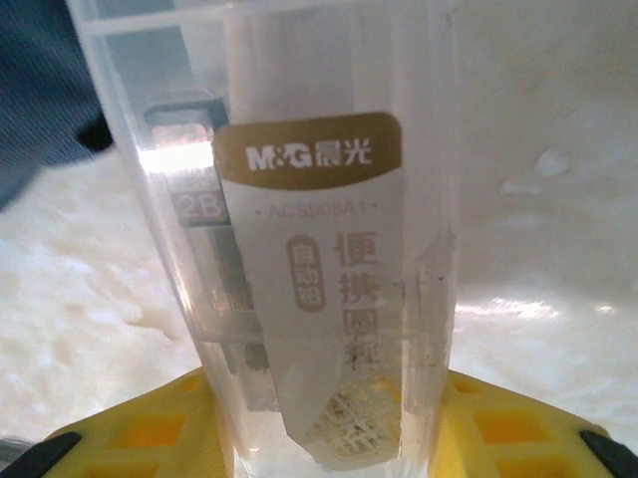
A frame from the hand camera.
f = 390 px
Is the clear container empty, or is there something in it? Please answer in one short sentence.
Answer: There is something inside the clear container.
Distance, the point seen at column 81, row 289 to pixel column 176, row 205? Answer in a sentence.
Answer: It comes to 0.140 meters.
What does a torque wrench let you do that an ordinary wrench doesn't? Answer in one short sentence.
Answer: It lets you tighten a bolt to a chosen torque.
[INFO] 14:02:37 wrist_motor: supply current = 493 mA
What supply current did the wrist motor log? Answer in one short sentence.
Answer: The wrist motor logged a supply current of 493 mA.
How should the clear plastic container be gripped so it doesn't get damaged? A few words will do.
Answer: Gently, without squeezing hard
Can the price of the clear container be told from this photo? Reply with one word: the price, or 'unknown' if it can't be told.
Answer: Unknown
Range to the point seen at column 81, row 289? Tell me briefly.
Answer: About 0.173 meters from the camera.
